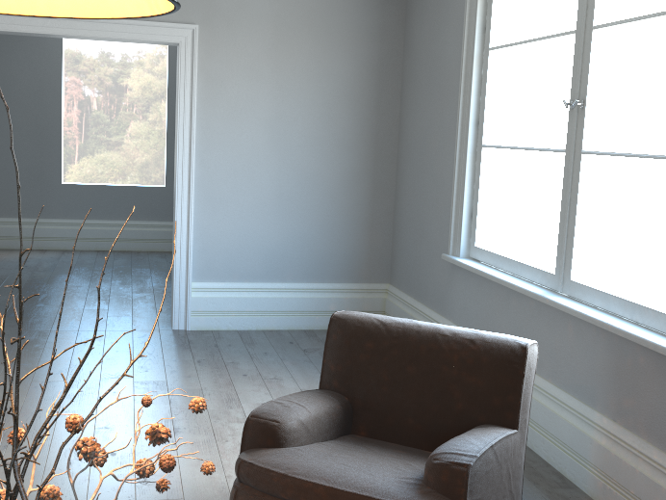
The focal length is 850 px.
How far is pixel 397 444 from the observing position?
314cm

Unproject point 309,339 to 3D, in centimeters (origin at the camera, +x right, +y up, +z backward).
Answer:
(-17, -65, -620)

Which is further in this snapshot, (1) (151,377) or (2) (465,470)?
(1) (151,377)

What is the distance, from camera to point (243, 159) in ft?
20.5

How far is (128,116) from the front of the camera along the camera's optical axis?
39.9ft

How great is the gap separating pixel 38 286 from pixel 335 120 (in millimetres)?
3228

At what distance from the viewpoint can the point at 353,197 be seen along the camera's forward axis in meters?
6.48

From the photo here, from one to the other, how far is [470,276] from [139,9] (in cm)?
391

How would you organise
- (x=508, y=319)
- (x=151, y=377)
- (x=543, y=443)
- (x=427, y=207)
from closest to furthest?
1. (x=543, y=443)
2. (x=508, y=319)
3. (x=151, y=377)
4. (x=427, y=207)

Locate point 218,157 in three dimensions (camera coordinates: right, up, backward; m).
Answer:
(-0.83, 0.67, -6.21)

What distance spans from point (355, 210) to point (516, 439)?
3.70 m

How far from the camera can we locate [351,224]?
651 cm

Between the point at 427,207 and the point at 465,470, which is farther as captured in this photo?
the point at 427,207

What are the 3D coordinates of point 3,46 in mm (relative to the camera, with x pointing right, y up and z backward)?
(-3678, 2266, -9476)

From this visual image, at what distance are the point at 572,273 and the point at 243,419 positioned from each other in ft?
5.94

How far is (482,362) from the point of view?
3.03 meters

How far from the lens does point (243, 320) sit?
20.9 feet

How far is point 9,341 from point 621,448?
4033 millimetres

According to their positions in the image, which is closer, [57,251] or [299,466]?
[299,466]

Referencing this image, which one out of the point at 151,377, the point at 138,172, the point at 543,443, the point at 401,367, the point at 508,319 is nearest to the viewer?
the point at 401,367

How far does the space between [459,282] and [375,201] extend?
146cm

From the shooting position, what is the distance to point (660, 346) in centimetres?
317

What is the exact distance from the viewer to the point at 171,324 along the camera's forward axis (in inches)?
251
